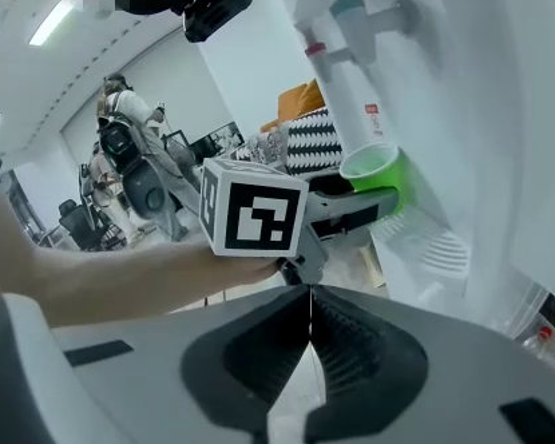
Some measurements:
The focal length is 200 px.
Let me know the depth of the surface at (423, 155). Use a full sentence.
The surface at (423, 155) is at a depth of 6.1 in.
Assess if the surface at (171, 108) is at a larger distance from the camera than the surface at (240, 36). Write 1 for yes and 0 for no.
1
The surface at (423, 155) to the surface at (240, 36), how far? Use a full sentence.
The 3D distance between the surface at (423, 155) and the surface at (240, 36) comes to 124.2 in.
